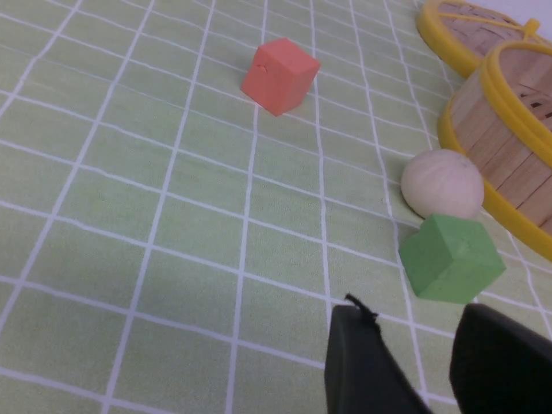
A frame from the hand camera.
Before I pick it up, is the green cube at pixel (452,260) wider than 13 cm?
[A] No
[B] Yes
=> [A] No
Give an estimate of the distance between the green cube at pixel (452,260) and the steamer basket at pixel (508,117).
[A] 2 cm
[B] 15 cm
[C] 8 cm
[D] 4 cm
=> [B] 15 cm
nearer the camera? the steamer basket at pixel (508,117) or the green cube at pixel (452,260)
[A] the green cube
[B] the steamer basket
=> [A] the green cube
